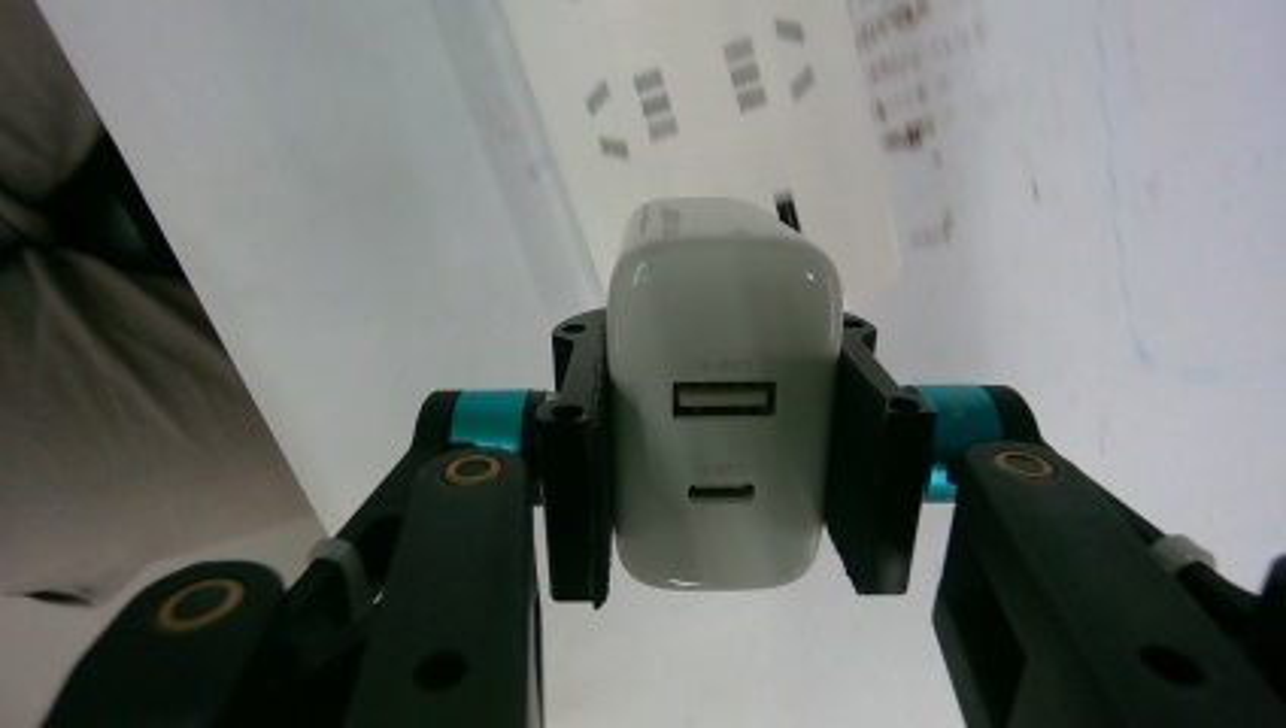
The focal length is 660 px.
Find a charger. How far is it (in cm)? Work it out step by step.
Location: (726, 295)
Edges: (614, 392), (832, 392)
Span in the image = 832 - 614 = 218 px
Actual span: about 3.1 cm
Distance = focal length * actual span / span in the image = 660 * 3.1 / 218 = 9.4 cm
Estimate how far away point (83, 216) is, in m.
0.43
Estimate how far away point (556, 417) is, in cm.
8.3
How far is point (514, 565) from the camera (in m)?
0.06
